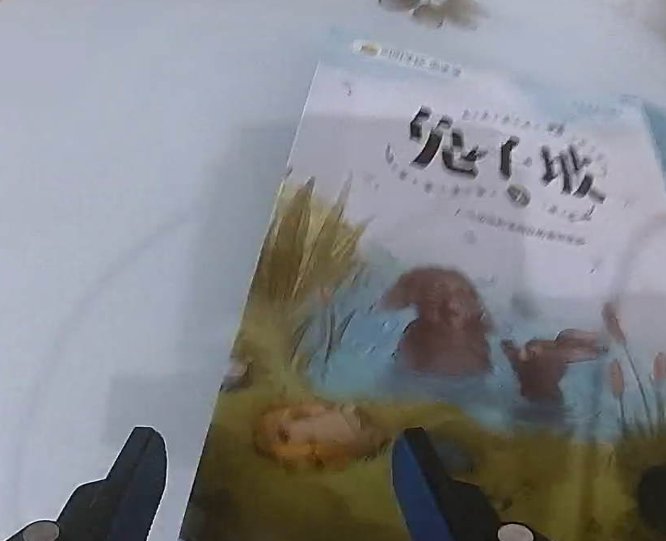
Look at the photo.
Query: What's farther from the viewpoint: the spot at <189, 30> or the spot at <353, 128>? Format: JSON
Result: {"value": "spot at <189, 30>"}
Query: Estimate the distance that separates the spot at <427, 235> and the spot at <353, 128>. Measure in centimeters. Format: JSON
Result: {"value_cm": 5.1}
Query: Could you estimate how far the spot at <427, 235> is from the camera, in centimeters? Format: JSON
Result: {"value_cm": 16.1}
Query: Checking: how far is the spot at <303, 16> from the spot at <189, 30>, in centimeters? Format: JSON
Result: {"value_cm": 6.0}
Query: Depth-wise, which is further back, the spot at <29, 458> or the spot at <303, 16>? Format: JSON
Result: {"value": "spot at <303, 16>"}
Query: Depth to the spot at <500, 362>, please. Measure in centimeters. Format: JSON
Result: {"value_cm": 14.2}
